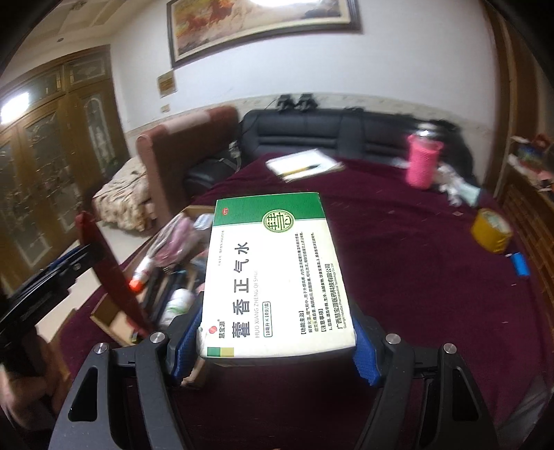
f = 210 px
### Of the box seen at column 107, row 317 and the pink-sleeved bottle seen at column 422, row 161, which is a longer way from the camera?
the pink-sleeved bottle

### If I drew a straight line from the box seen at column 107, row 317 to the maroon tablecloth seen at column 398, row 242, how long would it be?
50.7 cm

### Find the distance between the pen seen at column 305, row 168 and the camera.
59.9 cm

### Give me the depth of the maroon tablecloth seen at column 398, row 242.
33.4 cm

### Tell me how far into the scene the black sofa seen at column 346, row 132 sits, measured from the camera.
128.2 cm

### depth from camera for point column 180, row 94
178.1 cm

